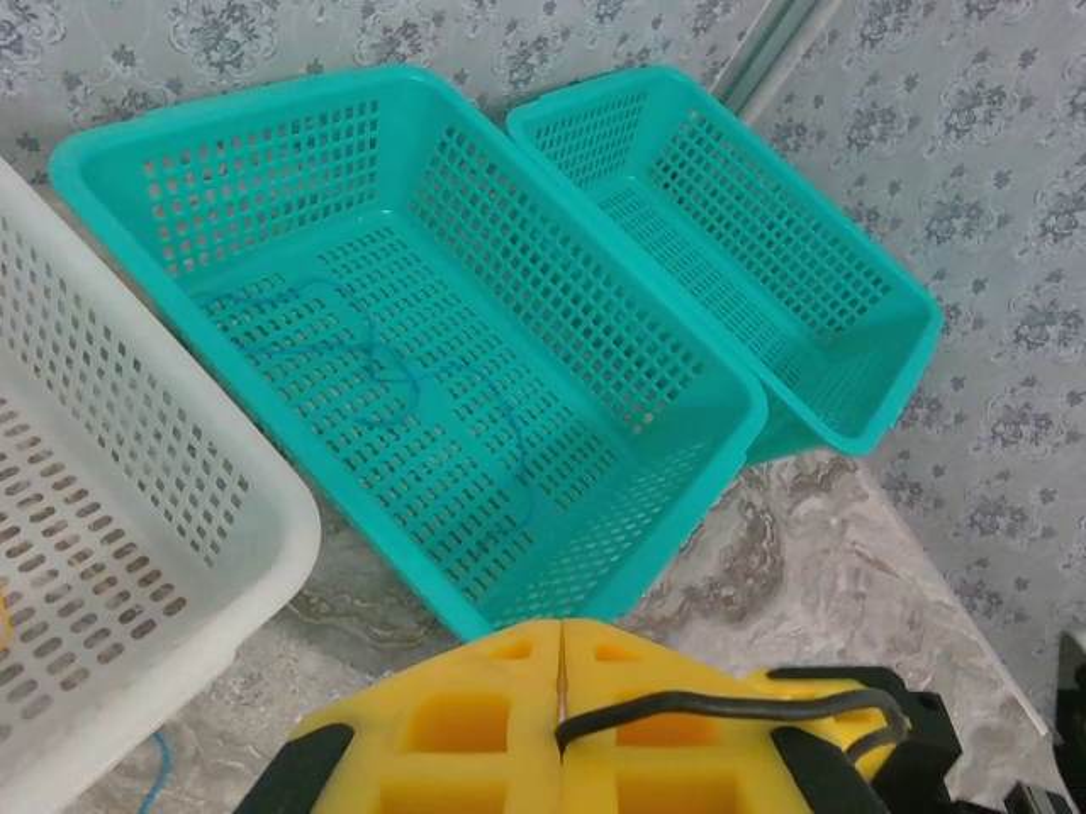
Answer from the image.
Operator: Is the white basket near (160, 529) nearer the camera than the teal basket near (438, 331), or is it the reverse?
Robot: The closer one is the white basket.
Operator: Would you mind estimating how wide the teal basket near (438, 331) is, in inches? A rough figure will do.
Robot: Somewhere near 14 inches.
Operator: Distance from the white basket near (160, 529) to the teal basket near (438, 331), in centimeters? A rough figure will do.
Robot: Roughly 22 centimeters.
